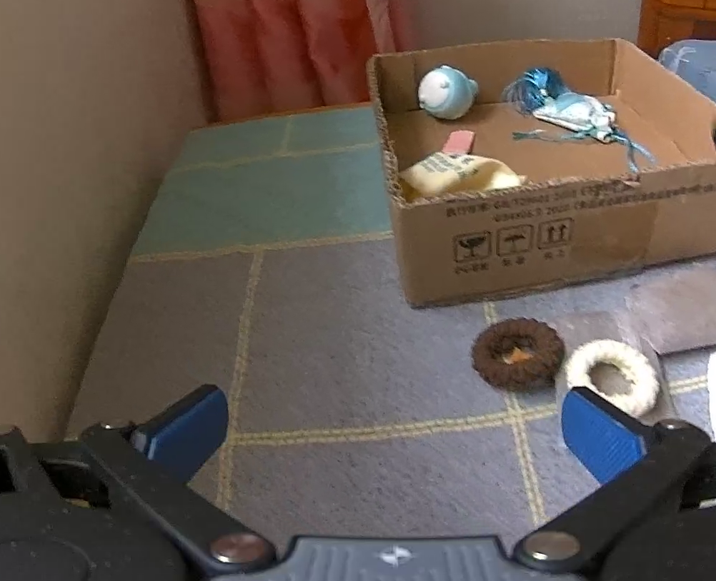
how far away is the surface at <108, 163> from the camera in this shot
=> 40.6 cm
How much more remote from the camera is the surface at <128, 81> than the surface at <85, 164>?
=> 9.0 cm
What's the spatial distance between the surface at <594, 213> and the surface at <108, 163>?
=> 37.4 cm
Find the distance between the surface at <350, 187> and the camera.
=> 41.8 cm
